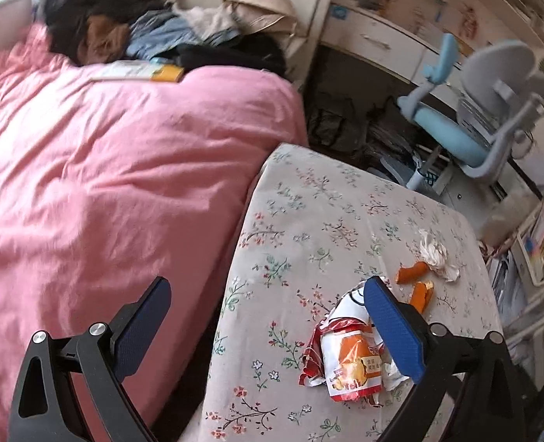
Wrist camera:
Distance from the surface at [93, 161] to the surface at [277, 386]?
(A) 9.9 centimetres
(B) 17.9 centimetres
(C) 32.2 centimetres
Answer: (C)
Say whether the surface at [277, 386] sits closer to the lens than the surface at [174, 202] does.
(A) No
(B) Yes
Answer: (B)
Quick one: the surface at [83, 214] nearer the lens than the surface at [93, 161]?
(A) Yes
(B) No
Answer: (A)
